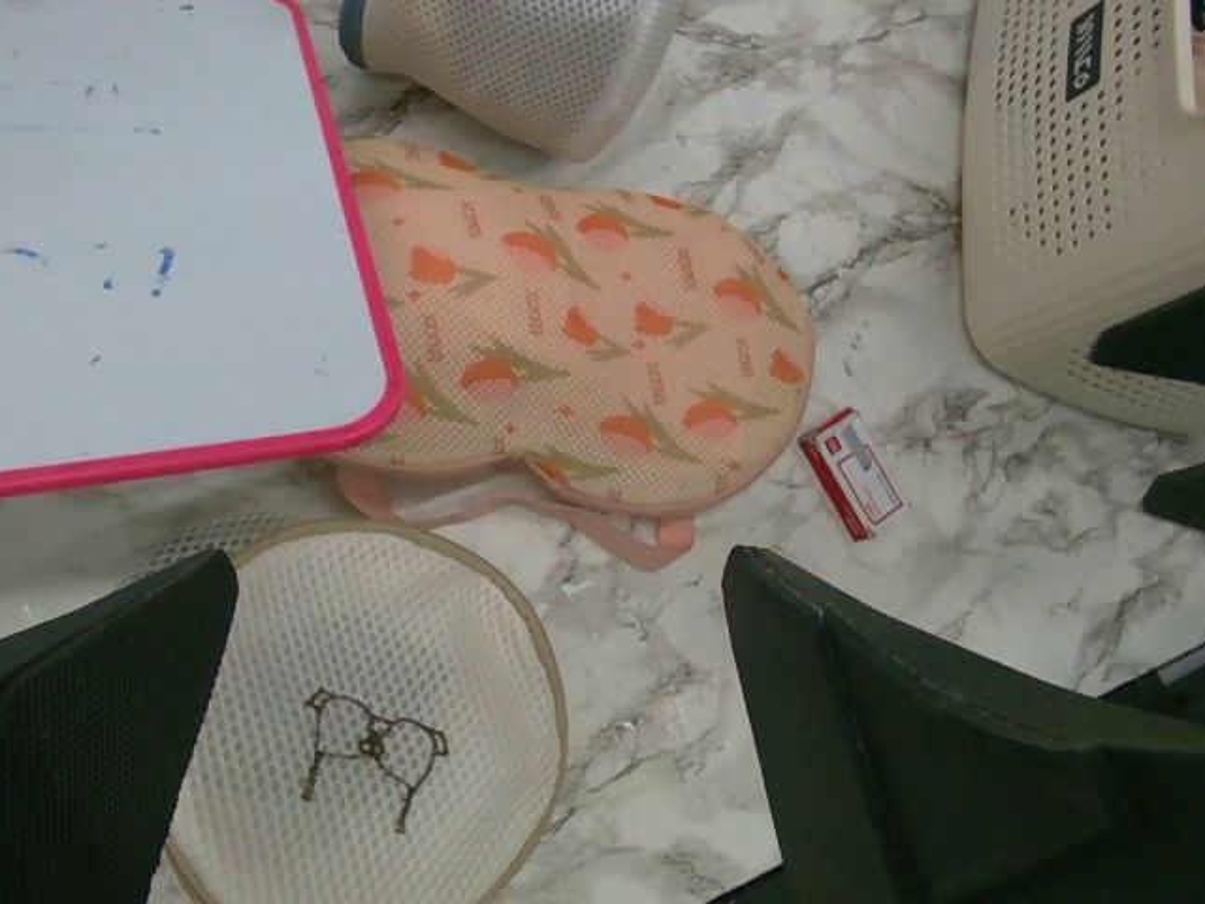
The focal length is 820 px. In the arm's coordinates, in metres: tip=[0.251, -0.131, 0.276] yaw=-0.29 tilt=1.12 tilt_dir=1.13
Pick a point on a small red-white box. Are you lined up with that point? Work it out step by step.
Small red-white box: pixel (840, 451)
Going straight down, the gripper lands at: (364, 609)
Offset right in the picture ≈ 0.282 m
Offset up in the picture ≈ 0.096 m
Picture right, in the arm's axes = (cos(yaw), sin(yaw)) = (cos(-0.29), sin(-0.29)) = (0.958, -0.286)
Picture up, in the arm's axes = (-sin(yaw), cos(yaw)) = (0.286, 0.958)
Move = offset right × picture right + offset up × picture up = 0.282 × (0.958, -0.286) + 0.096 × (0.286, 0.958) = (0.298, 0.011) m
New position = tip + move = (0.251, -0.131) + (0.298, 0.011) = (0.549, -0.120) m
Distance to move = √(0.298² + 0.011²) = 0.298 m
Lined up (within 0.02 m)? 0.298 ≥ 0.02, so no
